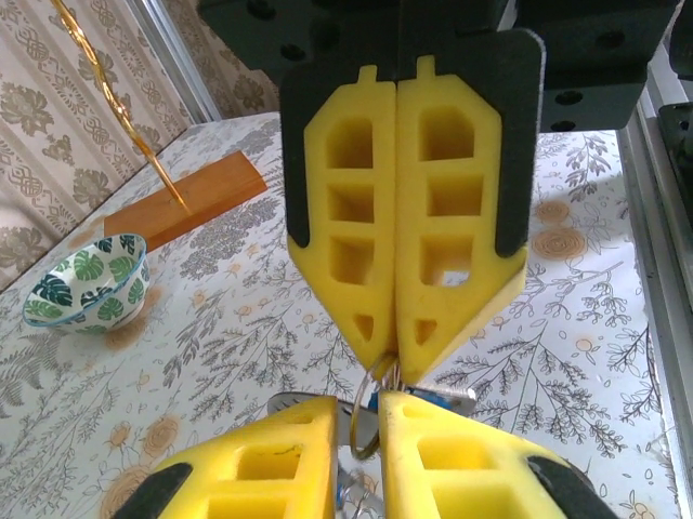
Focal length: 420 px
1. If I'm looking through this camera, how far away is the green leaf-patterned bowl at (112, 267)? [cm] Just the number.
45.3
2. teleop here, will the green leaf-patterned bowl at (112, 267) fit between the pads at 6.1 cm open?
No
